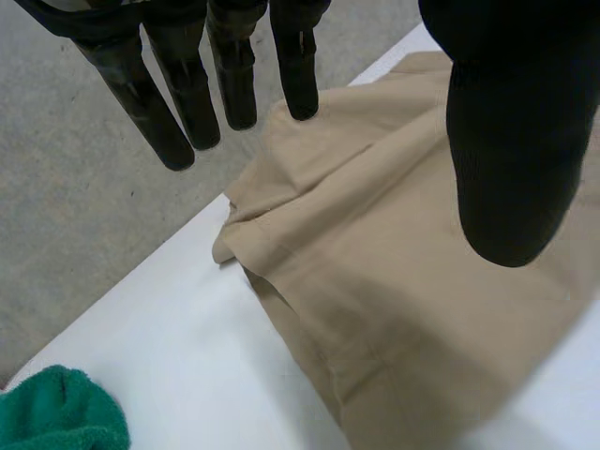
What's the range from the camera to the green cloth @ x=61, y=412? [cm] 32 centimetres
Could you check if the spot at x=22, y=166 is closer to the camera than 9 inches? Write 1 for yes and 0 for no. 0
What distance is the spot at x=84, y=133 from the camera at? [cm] 57 centimetres
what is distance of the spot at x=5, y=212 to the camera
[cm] 54 centimetres
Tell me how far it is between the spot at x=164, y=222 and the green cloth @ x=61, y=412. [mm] 378 millimetres
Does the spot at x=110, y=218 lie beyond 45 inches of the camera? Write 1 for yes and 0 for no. 0
